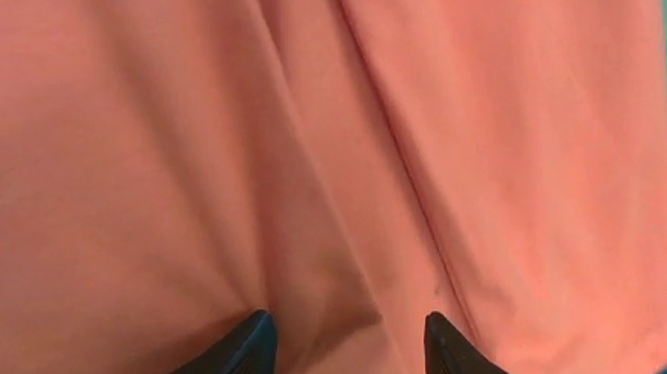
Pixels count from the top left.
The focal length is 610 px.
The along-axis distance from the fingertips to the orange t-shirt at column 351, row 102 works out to 0.042 m.
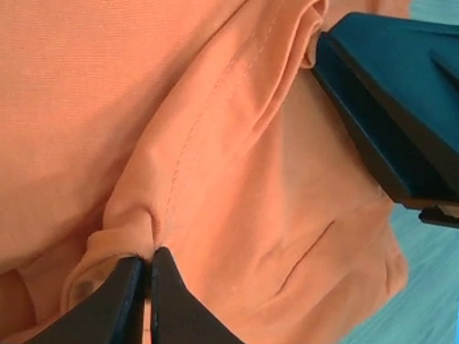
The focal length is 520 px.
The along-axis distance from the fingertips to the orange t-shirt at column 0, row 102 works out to 0.023 m.
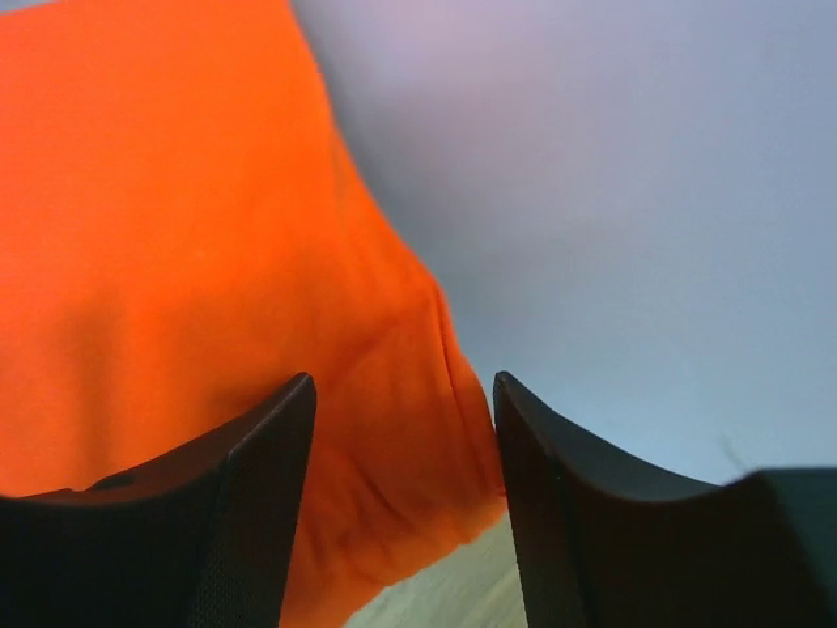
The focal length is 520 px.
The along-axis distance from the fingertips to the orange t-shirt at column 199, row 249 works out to 0.036 m.
